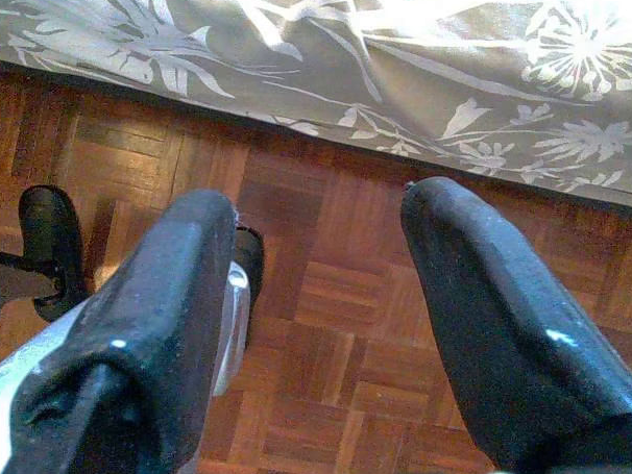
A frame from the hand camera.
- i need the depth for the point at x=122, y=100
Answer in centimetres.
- approx. 62.7 cm
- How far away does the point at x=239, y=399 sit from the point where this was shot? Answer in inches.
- approx. 28.0 in
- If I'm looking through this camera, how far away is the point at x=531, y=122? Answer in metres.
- approx. 0.374 m
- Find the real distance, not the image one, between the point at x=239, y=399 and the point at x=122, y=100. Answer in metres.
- approx. 0.522 m
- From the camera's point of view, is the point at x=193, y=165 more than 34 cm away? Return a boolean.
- true
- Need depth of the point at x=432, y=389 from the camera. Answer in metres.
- approx. 0.735 m
